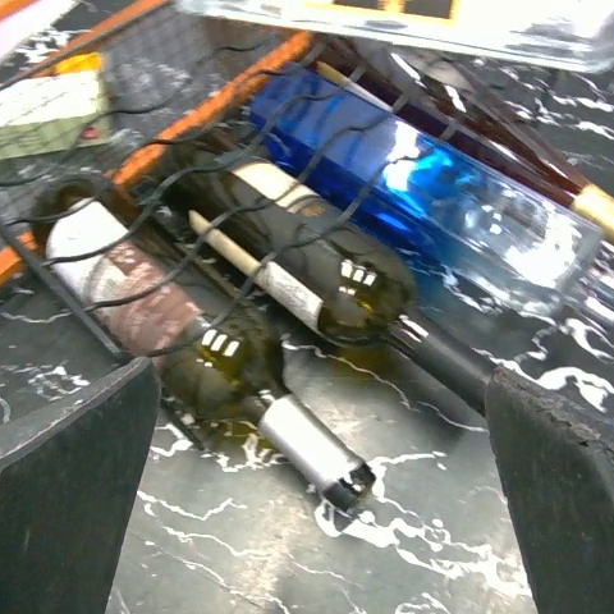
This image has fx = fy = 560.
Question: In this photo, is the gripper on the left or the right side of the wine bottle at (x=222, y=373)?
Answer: right

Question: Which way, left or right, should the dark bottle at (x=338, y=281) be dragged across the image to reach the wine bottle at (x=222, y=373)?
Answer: left

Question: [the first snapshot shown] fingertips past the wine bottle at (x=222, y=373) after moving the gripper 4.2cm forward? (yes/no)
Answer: no

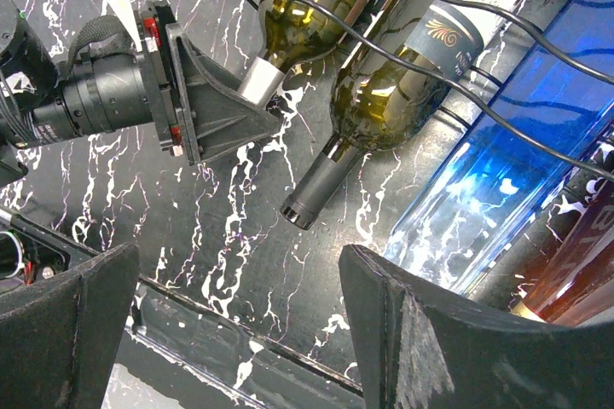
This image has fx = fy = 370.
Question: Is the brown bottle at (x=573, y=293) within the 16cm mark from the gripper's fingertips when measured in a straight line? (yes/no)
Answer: no

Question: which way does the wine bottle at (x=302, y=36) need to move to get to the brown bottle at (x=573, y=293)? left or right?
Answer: right

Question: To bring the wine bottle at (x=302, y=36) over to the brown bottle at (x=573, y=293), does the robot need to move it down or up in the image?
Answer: down

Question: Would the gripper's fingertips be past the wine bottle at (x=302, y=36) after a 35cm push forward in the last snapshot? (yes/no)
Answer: yes

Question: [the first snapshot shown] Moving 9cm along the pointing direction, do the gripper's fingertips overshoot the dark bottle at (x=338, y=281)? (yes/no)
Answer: no

